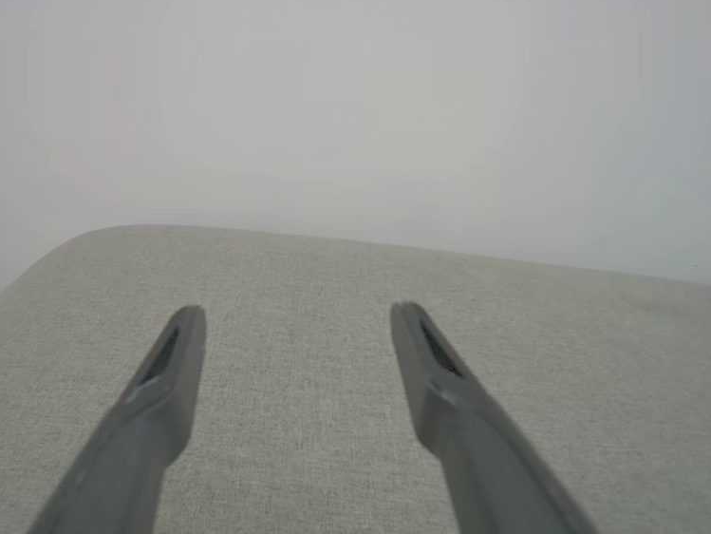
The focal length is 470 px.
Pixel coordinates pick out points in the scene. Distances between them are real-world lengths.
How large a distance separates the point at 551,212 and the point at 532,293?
28.8 centimetres

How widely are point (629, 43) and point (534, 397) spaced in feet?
1.609

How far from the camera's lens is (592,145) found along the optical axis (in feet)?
2.076

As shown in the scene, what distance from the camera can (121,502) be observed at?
6.3 cm

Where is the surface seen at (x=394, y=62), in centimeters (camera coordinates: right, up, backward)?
(4.7, 25.1, -56.1)

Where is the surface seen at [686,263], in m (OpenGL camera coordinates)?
(0.490, 0.006, -0.731)

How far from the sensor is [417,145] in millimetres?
612

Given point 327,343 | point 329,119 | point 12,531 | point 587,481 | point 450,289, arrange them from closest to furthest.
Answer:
point 12,531, point 587,481, point 327,343, point 450,289, point 329,119

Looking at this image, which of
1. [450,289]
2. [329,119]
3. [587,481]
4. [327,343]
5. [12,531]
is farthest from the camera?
[329,119]

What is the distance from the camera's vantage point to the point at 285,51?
0.543m

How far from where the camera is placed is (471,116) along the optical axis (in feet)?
1.970

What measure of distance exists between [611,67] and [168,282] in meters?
0.576

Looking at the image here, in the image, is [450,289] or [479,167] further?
[479,167]

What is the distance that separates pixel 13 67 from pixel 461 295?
0.602 metres

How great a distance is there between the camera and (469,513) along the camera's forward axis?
2.71 inches

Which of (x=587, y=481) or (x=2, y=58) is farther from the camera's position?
(x=2, y=58)

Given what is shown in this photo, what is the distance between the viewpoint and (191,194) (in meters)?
0.620

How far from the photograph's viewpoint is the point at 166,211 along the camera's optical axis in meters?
0.630

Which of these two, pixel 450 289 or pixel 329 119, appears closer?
pixel 450 289

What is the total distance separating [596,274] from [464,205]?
216 mm

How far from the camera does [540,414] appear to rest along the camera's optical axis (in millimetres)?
297

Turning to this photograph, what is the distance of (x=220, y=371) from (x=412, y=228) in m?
0.426

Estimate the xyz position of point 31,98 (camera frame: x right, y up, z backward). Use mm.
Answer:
(-421, 220, -542)
